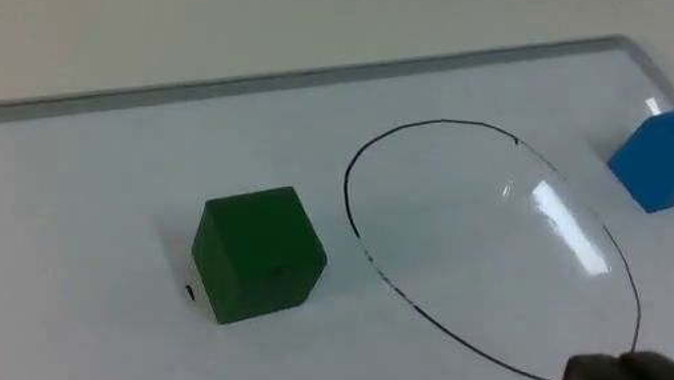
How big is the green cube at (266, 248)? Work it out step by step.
True span: about 6.7 cm
Opposite edges: (197, 267), (316, 236)
Apparent span = sqrt((316 - 197)^2 + (267 - 236)^2) = 123 px
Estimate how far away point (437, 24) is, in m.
0.656
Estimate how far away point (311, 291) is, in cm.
43.9
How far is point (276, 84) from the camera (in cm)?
55.8
